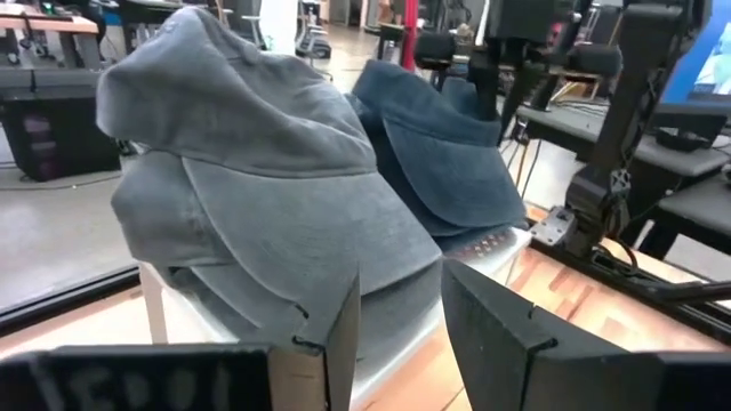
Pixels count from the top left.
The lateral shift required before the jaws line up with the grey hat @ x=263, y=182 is 7.0 centimetres to the left.
